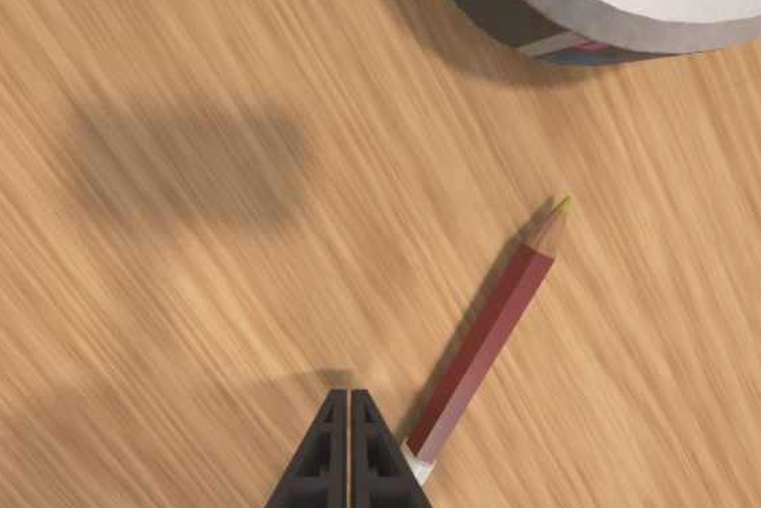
[INFO] estimated depth of the pencil at [485, 342]: 10.7 centimetres
[INFO] the pencil at [485, 342] horizontal side vs hand: right
[INFO] fingertip offset to the spot at pixel [656, 76]: right: 7.3 centimetres, up: 8.5 centimetres and forward: 1.3 centimetres
[INFO] the spot at pixel [691, 369] depth from viewpoint: 11.8 centimetres
